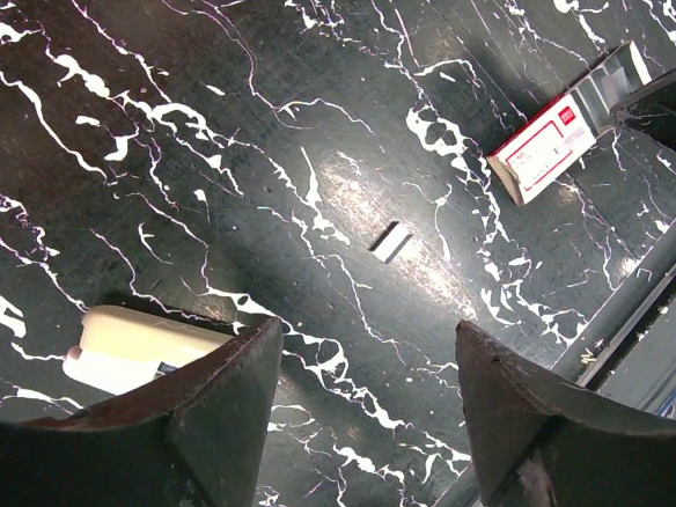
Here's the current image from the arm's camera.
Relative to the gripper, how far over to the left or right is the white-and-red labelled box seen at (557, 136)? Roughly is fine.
12 centimeters to the right
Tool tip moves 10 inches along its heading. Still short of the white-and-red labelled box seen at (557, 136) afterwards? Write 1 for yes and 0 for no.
0
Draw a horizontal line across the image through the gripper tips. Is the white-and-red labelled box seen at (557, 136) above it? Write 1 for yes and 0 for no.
1
